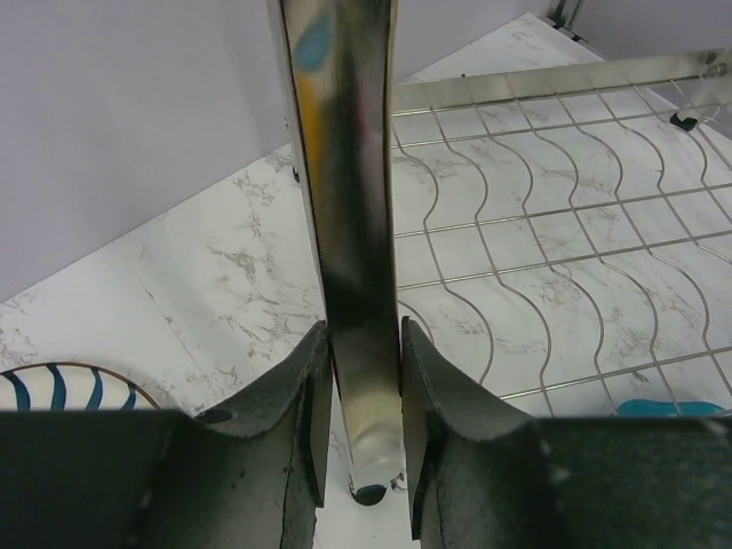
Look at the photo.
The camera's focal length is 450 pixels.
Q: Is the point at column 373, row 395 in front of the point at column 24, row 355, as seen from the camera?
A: Yes
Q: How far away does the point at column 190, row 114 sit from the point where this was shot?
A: 32.8 cm
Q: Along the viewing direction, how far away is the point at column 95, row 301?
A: 33.6 cm
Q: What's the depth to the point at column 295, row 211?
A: 38.0 cm
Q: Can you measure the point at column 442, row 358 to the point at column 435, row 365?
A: 0.6 cm
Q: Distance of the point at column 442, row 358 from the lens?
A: 10.9 cm
